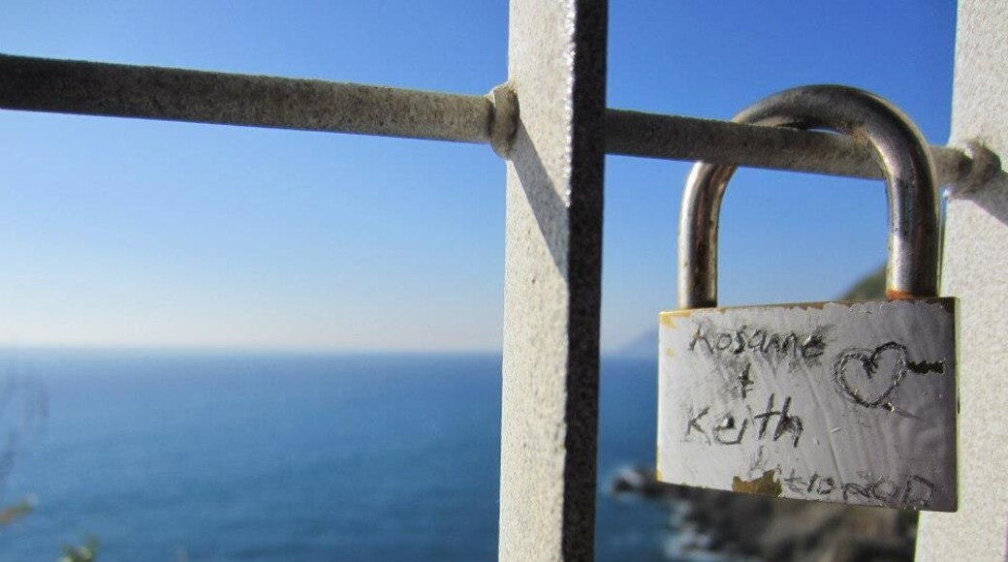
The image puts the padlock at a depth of 0.216m.
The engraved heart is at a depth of 0.211m.
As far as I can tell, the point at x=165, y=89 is 0.173m from the camera.
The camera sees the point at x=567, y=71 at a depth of 0.175m.
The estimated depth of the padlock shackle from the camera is 0.226m.
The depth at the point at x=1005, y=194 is 0.246m.
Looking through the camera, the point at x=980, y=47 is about 0.254m away.
